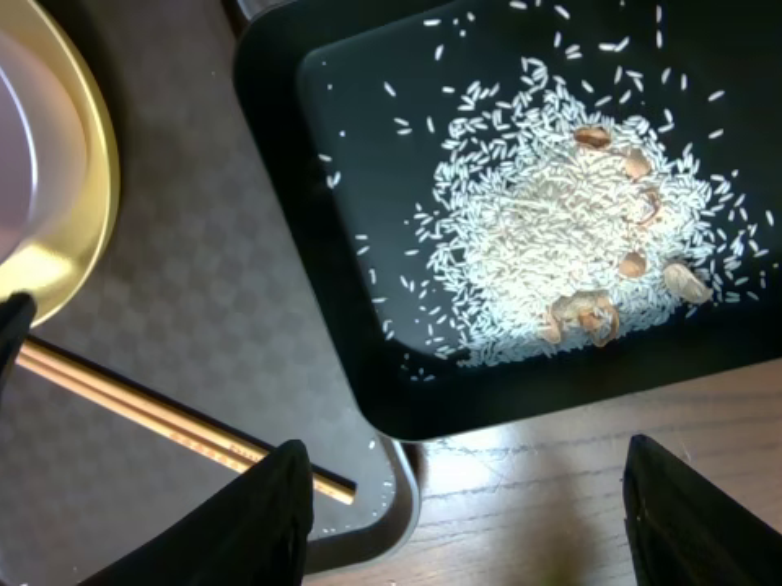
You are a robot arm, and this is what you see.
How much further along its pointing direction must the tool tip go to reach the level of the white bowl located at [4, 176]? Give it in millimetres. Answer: Roughly 177 millimetres.
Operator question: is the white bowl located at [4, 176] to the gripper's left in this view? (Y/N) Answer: Y
